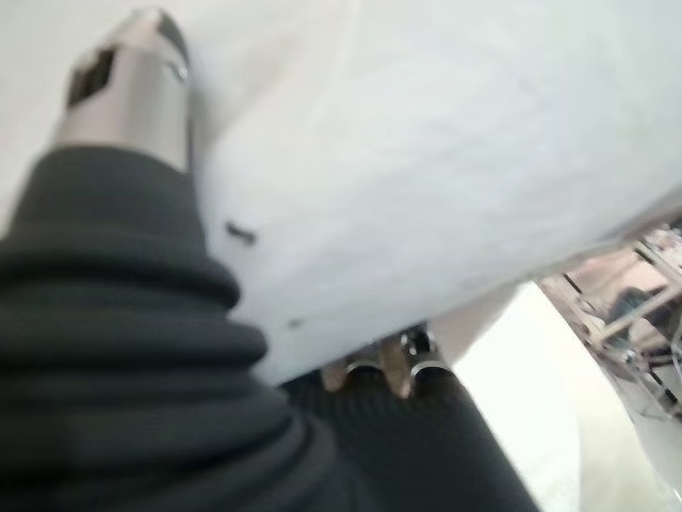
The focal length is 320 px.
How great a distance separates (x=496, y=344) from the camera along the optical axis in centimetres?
50.3

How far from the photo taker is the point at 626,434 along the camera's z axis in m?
0.670

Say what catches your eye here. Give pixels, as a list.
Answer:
- duvet (449, 161)

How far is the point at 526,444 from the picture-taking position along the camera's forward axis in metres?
0.451

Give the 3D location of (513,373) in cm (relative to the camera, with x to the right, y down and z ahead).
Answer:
(30.4, 17.9, 48.8)

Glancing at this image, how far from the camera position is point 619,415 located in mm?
699

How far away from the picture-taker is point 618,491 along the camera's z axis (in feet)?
1.989

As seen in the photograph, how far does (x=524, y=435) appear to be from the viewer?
1.479 ft

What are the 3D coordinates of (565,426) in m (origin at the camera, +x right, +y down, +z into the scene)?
(0.426, 0.288, 0.537)

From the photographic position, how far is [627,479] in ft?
2.029

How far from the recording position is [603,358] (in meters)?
1.915
